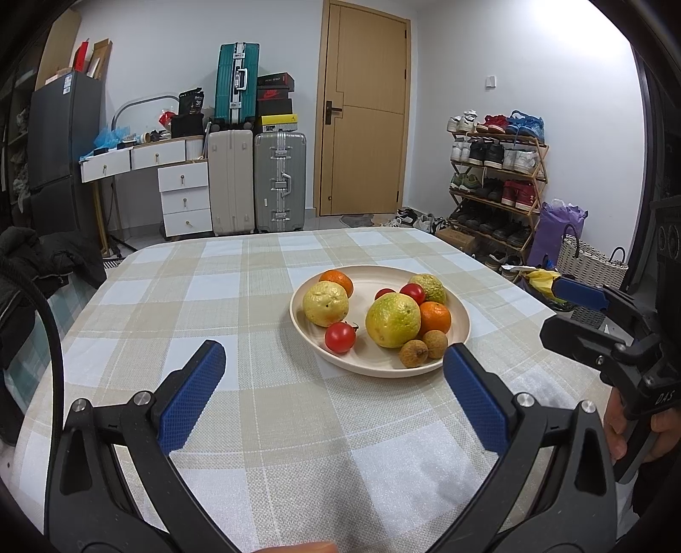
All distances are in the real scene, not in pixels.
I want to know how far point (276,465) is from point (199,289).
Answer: 0.9 feet
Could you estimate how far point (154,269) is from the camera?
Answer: 1.2 feet
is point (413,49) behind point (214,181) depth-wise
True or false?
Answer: true
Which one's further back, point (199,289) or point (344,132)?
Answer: point (344,132)
